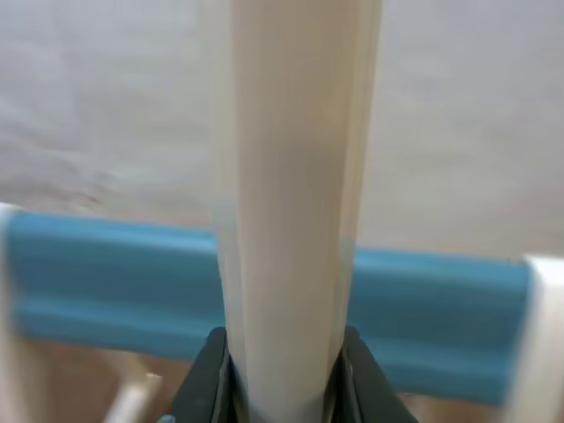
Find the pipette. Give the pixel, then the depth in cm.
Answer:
(290, 176), 5.6 cm

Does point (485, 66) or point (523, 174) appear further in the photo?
point (523, 174)

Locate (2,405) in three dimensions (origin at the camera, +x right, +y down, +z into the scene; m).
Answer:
(-0.171, 0.119, 0.233)

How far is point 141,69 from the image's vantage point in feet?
1.482

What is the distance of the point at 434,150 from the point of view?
440 mm

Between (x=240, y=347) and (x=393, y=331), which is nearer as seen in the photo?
(x=240, y=347)

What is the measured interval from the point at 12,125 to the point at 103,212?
0.163m

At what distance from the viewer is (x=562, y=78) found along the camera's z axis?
384mm

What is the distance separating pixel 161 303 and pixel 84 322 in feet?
0.158

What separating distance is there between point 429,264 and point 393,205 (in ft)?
1.001

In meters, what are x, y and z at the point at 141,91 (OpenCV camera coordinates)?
(-0.169, -0.145, 0.463)

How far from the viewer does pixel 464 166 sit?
441 mm

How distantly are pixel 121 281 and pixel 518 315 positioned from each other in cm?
20.0

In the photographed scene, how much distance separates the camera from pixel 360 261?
18.5 cm

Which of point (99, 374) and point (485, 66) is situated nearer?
point (485, 66)

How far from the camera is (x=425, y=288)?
0.180 meters

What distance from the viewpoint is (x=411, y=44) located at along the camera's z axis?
39.5 cm

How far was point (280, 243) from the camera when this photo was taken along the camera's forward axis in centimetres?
6.1
